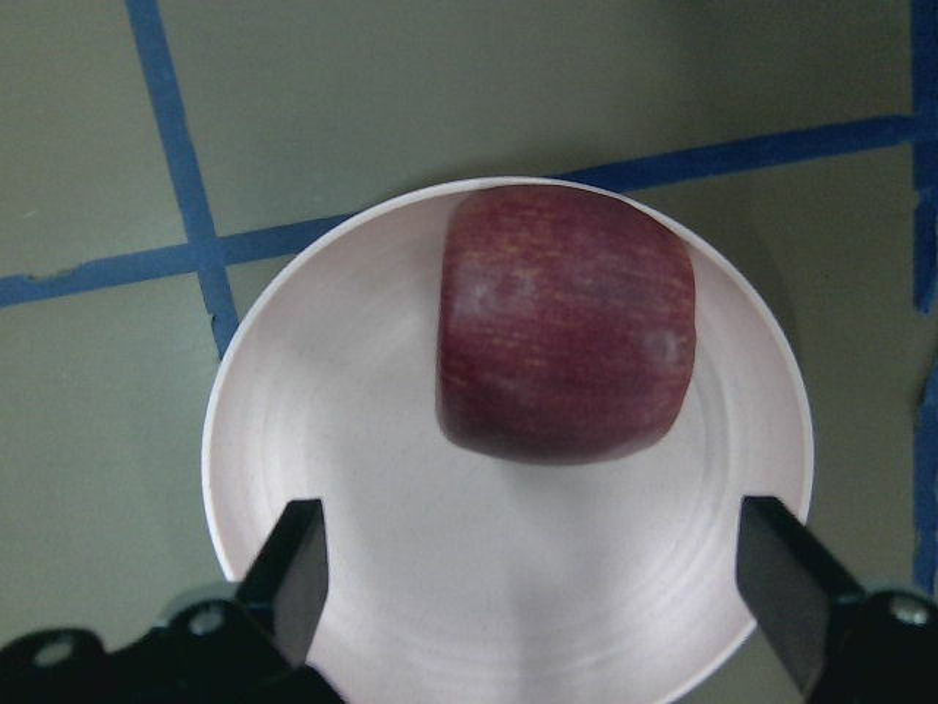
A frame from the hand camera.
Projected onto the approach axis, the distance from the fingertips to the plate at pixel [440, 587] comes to 0.086 metres.
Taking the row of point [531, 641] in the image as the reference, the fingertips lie above it.
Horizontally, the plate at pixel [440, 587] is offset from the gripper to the left.
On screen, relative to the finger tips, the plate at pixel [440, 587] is lower.
